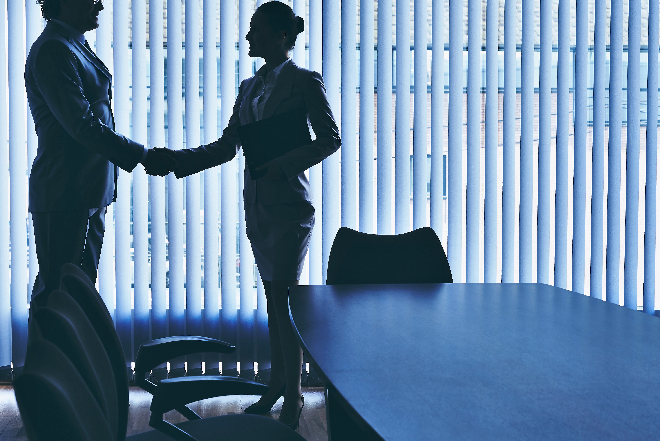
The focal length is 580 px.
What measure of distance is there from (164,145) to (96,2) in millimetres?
921

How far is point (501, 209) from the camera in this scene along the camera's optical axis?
3.31 metres

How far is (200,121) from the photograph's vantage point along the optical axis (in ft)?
10.5

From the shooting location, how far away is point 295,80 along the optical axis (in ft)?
8.33

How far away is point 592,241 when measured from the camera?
3.31 metres

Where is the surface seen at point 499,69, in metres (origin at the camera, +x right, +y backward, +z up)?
(0.96, -3.30, 0.86)

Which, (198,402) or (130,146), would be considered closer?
(130,146)

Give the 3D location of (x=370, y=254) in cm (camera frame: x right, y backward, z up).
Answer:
(17, -237, -14)

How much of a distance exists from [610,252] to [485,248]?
728mm

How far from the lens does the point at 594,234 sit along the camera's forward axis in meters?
3.30

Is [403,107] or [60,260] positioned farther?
[403,107]

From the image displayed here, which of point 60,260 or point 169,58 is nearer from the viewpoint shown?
point 60,260

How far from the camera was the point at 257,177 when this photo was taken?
253cm

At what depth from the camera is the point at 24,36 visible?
3104mm

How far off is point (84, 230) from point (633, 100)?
2958 millimetres

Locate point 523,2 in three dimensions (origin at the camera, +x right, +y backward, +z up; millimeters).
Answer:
(1083, -3249, 1217)

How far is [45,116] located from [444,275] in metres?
1.71

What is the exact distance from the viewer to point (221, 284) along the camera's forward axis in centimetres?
321

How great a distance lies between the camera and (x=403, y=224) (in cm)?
326

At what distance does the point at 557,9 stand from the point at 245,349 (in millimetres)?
2592

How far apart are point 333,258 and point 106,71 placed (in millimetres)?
1244
